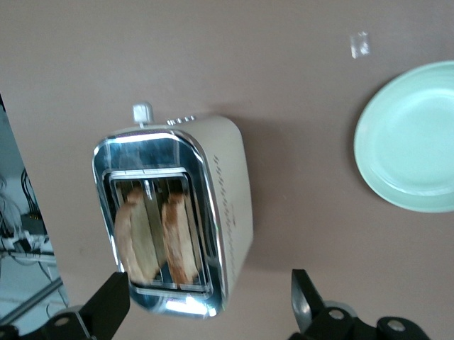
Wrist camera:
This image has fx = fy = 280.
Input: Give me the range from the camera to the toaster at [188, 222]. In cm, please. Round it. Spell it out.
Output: Thirty centimetres
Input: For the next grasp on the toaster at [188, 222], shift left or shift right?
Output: Left
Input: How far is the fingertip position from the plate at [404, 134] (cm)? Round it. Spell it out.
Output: Thirty-five centimetres
